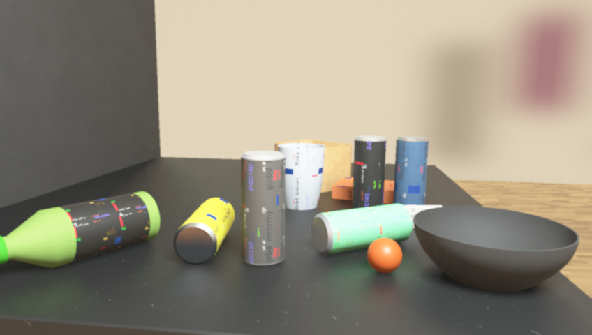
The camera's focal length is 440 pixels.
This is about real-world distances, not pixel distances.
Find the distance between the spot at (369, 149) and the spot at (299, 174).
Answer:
13.0 cm
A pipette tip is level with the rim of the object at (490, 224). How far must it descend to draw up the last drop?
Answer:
5.5 cm
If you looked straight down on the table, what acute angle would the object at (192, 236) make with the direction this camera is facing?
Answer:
1 degree
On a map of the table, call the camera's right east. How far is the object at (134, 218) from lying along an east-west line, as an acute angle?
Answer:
52 degrees
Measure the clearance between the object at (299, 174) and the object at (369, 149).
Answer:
5.8 cm
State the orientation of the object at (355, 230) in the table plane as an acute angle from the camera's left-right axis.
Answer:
26 degrees
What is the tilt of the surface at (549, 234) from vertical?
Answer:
20 degrees
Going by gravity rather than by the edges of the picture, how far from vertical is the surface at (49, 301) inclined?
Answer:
90 degrees
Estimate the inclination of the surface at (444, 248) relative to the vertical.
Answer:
15 degrees
